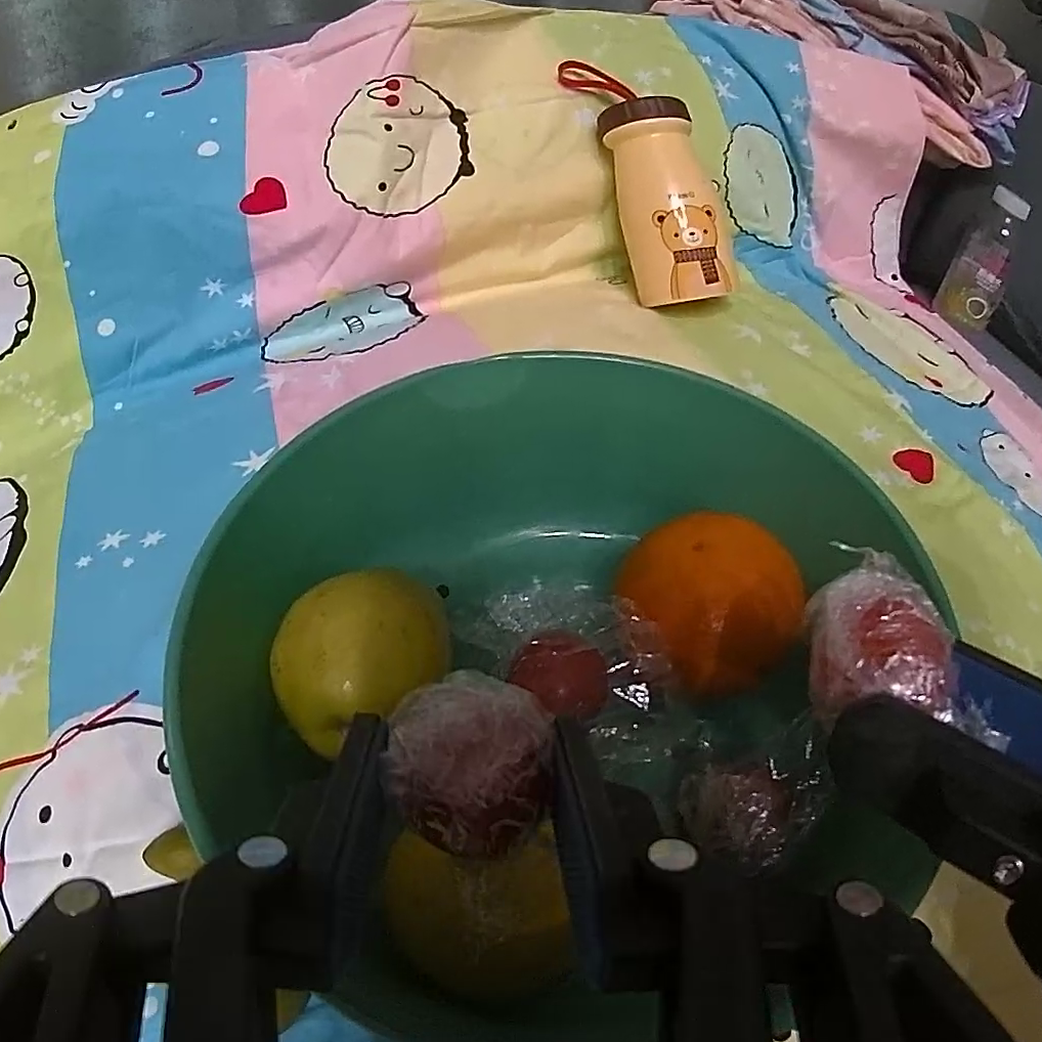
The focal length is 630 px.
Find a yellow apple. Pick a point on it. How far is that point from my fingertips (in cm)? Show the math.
Where the fingertips would meet: pixel (473, 741), depth ≈ 13.1 cm
Yellow apple: pixel (355, 648), depth ≈ 16.7 cm
Ahead = object depth - fingertip depth = 16.7 - 13.1 = 3.6 cm
Right of the fingertips ≈ -3.2 cm
Down from the fingertips ≈ -1.6 cm
Straight-line distance = √(ahead² + right² + down²) = √(3.6² + (-3.2)² + (-1.6)²) = 5.1 cm
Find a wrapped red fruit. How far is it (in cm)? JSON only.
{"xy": [468, 780], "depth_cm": 10.4}
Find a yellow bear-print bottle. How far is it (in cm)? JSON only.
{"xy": [665, 204], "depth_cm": 31.9}
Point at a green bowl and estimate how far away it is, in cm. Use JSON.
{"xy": [533, 420], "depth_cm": 21.5}
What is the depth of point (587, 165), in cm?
34.8
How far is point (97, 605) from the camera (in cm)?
23.7
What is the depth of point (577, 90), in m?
0.323
